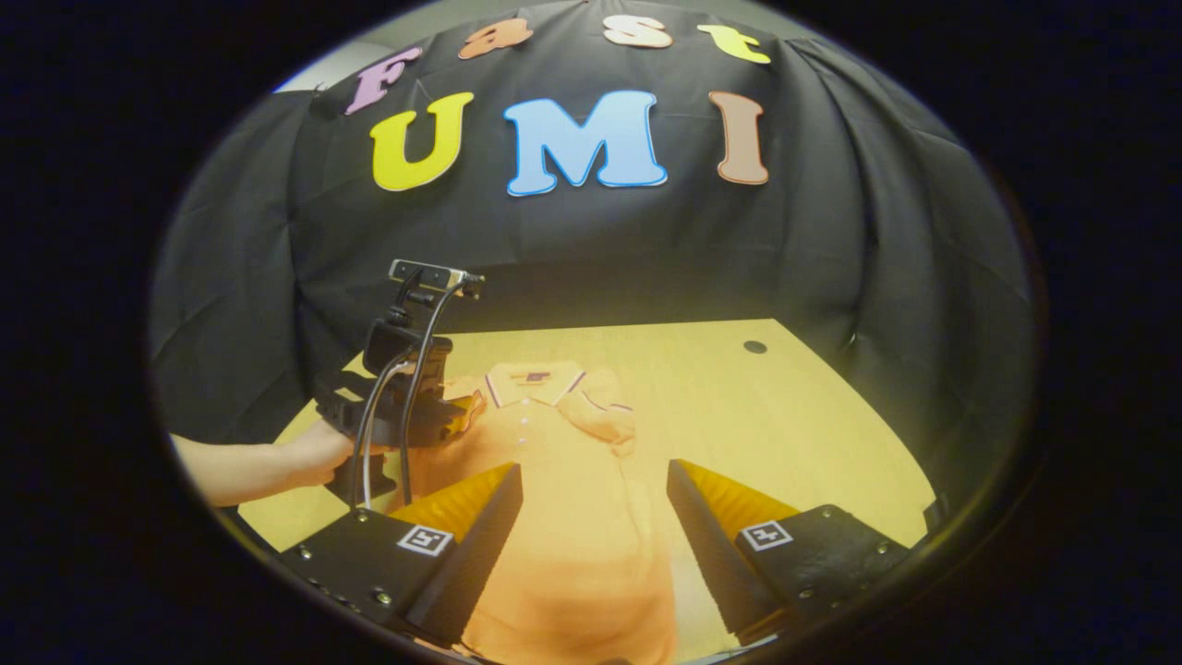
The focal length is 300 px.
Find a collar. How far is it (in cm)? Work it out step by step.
Position in the image: (556, 375)
Edges: (488, 386), (577, 383)
Apparent span = √((577 - 488)² + (386 - 383)²) = 89 px
Real span ≈ 15.3 cm
Depth = focal length · real span / apparent span = 300 · 15.3 / 89 = 51.6 cm
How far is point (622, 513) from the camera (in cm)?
26.3
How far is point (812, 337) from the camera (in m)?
0.674
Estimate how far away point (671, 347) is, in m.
0.589
